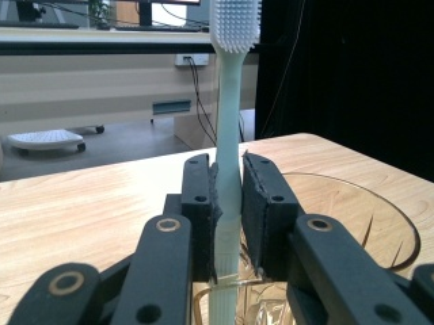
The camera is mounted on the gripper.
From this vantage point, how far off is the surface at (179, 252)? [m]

That's 0.061 m.

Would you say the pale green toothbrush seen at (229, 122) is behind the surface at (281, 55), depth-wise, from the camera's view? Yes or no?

no

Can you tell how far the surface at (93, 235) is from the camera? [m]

I'd say 0.260 m.

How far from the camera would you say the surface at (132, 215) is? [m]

Around 0.292 m.

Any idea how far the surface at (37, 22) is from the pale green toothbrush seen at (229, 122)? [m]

Best guess: 1.738 m.

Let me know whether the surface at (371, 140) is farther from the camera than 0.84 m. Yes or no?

yes

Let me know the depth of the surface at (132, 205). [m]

It's about 0.308 m away.

